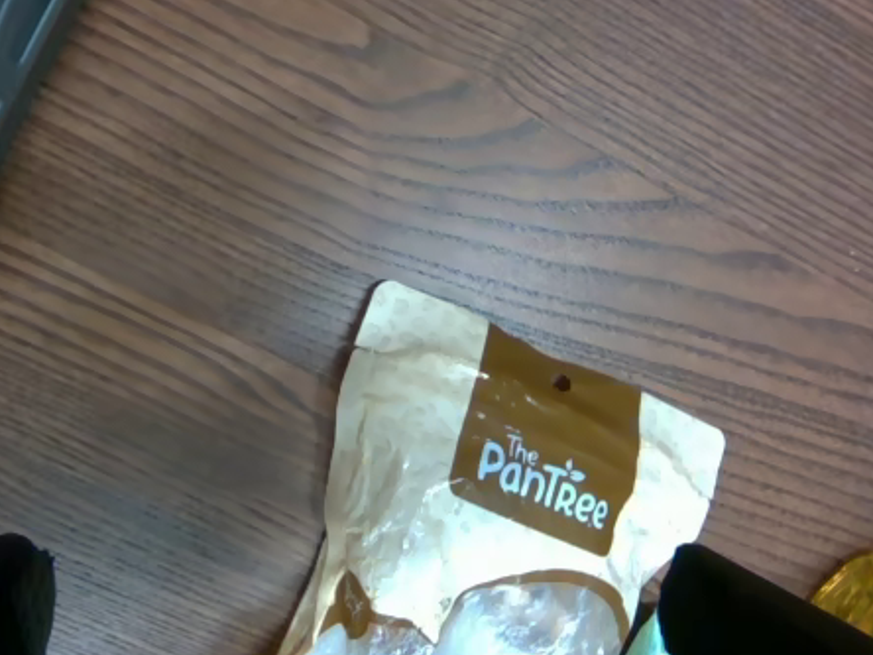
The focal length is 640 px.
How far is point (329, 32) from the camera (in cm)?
22.7
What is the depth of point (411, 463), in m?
0.210
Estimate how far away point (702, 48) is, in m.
0.240
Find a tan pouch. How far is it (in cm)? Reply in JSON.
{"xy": [523, 476], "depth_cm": 21.6}
